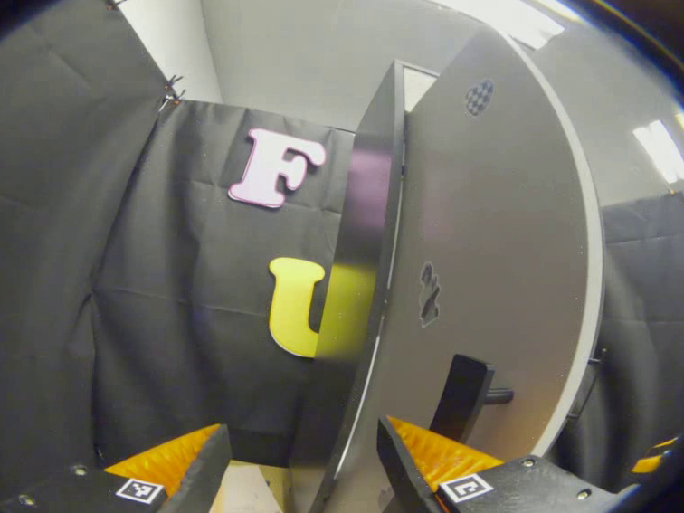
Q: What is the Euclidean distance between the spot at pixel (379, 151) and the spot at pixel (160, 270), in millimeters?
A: ~641 millimeters
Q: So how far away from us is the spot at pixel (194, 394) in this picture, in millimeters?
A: ~620 millimeters
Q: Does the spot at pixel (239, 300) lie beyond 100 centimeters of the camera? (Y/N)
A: N
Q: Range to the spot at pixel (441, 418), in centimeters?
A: ~13.0 centimeters
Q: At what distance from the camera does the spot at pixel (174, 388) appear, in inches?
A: ~23.7 inches
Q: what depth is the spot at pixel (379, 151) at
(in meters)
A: ~0.439 meters
